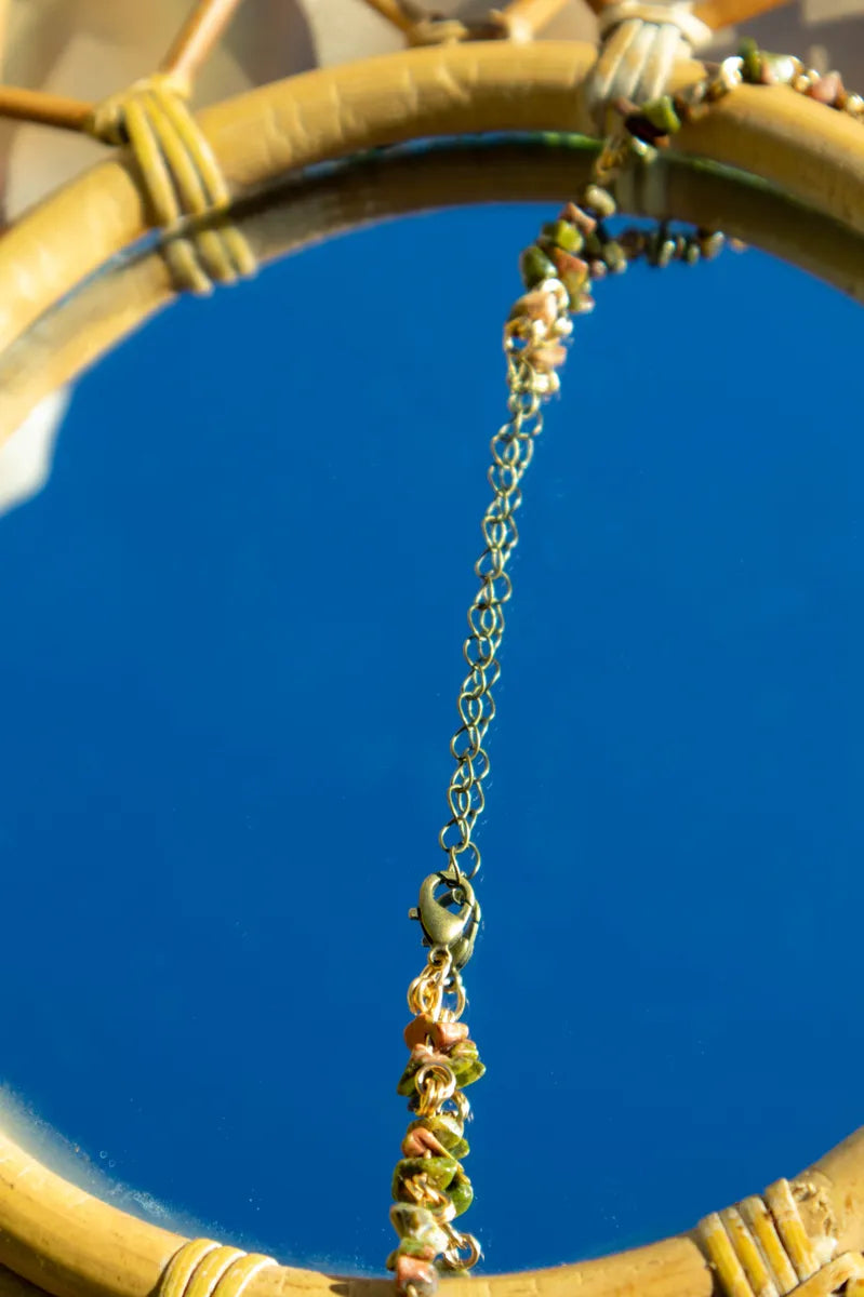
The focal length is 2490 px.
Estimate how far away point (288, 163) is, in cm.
37.5
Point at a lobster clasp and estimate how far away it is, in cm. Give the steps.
Pixel: (447, 917)
Edge pixels: (439, 871), (462, 967)
Span in the image = √((462 - 439)² + (967 - 871)²) = 99 px
True span ≈ 1.2 cm
Depth = focal length × true span / span in the image = 2490 × 1.2 / 99 = 30.2 cm
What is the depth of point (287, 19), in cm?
43.8
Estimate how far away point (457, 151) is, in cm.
37.8
